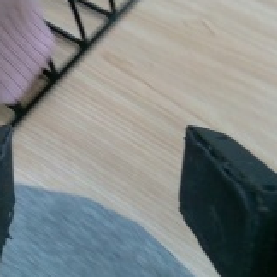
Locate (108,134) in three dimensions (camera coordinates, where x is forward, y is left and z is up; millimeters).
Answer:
(201, 17, 2)

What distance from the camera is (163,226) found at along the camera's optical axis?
0.183m

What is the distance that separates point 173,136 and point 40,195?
8.0 centimetres

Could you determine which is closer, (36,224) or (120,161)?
(36,224)

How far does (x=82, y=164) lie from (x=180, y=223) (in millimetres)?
55

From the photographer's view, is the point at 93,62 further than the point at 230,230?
Yes

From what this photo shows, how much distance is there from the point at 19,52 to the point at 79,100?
1.88 inches

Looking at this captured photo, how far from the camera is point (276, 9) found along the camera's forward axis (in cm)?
27.4

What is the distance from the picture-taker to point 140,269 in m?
0.165

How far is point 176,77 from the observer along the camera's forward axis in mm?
228

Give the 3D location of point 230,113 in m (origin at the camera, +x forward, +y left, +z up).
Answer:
(0.223, -0.050, 0.014)

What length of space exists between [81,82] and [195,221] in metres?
0.134

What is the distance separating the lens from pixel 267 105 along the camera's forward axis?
231mm

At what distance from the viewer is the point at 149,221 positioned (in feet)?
0.601

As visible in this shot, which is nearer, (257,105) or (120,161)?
(120,161)

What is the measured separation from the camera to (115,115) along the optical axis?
0.680 ft

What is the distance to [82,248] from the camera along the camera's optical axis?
0.165 meters
